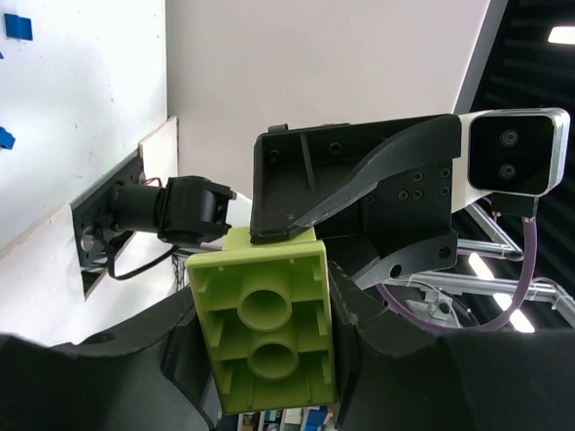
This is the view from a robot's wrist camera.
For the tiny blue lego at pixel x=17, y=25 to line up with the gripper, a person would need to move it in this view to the right.
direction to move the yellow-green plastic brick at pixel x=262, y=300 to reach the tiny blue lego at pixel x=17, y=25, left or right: left
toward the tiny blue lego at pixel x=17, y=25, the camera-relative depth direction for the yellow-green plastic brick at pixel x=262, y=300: farther
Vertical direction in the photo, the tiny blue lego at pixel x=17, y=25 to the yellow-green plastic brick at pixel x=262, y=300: down.
